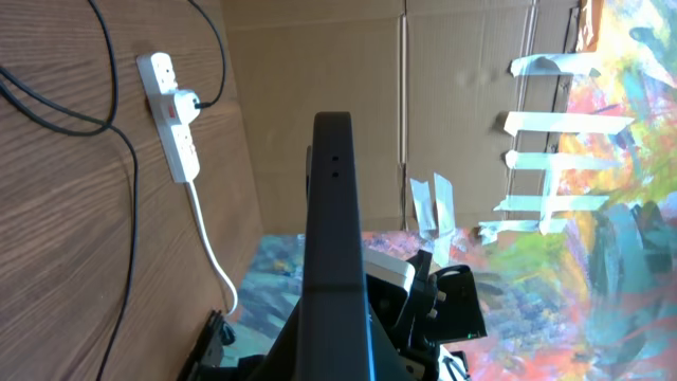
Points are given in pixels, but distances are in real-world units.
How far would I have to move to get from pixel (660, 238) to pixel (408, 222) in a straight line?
~79.4 centimeters

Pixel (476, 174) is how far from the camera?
~98.8 centimeters

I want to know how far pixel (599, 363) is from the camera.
~127.2 centimeters

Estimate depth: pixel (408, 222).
~105.9 centimeters

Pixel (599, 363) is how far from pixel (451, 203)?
~91.2 centimeters

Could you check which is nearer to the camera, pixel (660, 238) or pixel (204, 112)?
pixel (204, 112)

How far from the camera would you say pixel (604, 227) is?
~105.1 centimeters

